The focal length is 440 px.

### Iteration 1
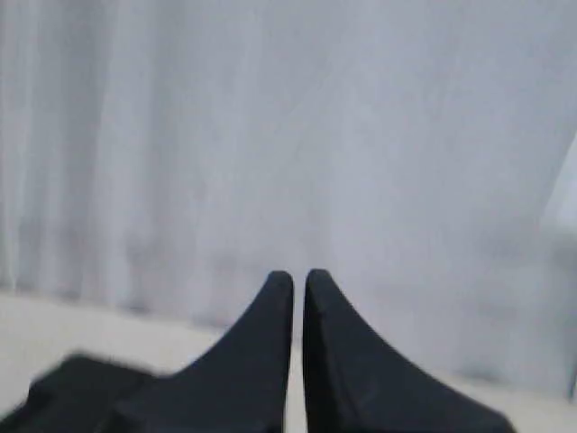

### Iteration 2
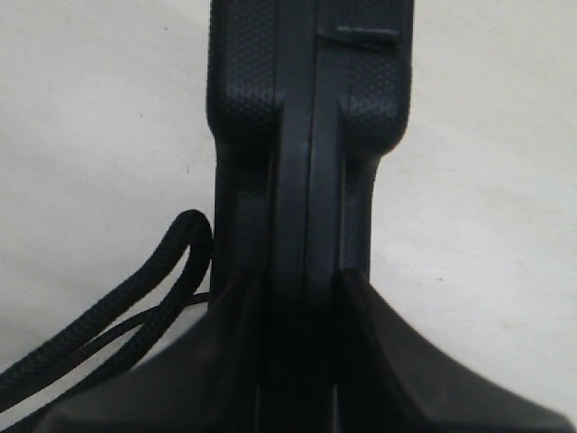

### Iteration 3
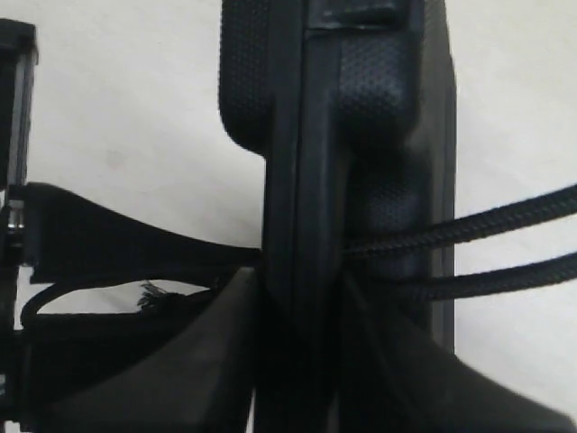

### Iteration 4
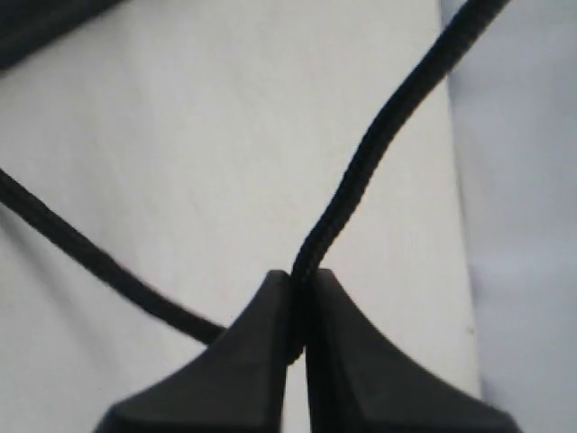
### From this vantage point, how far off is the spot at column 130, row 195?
The camera is 16.9 cm from the spot at column 130, row 195.

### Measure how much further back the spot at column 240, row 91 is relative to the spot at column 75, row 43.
It's 5.9 cm deeper.

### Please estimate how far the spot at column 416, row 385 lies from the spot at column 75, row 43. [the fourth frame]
14.9 cm

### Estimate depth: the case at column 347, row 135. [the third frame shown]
10.8 cm.

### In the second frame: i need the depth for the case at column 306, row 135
Roughly 11.4 cm.

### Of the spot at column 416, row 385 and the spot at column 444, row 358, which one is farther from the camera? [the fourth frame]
The spot at column 444, row 358 is deeper.

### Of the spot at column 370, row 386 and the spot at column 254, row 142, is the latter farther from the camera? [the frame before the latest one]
yes

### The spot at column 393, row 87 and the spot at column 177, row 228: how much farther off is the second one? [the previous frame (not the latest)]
Around 22.6 cm, I think.

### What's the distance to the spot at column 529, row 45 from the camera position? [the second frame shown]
About 33.9 cm from the camera.

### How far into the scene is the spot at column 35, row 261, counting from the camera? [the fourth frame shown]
I'd estimate 14.4 cm.

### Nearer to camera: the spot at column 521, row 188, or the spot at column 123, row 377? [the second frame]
The spot at column 123, row 377 is closer.

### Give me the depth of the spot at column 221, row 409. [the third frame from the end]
The depth is 5.9 cm.

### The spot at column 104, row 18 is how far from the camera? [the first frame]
Roughly 67.0 cm from the viewpoint.

